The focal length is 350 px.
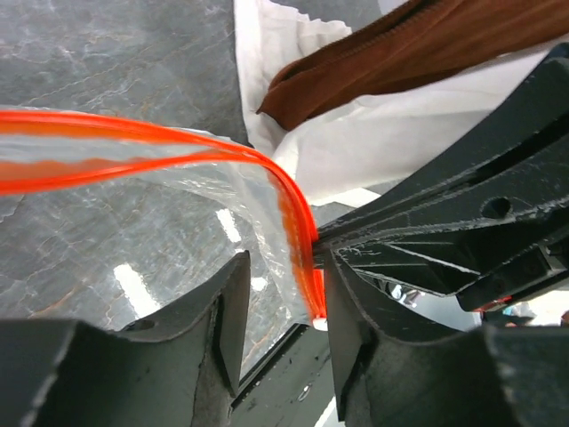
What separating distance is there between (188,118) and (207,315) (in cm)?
34.1

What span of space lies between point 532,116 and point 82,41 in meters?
0.357

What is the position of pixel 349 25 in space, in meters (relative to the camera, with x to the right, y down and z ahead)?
(0.111, -0.349, 0.636)

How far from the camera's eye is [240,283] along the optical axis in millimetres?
104

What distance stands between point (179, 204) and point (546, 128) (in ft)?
1.051

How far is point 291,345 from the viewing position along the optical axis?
0.454m

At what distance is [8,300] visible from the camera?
258 mm

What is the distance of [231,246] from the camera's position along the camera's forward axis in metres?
0.405

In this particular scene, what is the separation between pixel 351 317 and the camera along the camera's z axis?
3.11 inches

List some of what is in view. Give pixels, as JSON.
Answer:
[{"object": "brown fabric", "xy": [400, 53]}]

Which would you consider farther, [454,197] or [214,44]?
[214,44]

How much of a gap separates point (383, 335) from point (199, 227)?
0.335 meters

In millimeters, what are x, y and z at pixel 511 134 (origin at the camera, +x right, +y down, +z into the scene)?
(81, -29, 126)

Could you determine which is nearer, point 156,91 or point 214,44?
point 156,91

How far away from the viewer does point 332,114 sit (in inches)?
13.23

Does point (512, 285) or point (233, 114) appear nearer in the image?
point (512, 285)

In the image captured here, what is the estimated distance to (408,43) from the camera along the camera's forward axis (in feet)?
0.940

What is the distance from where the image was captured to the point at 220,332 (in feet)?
0.248
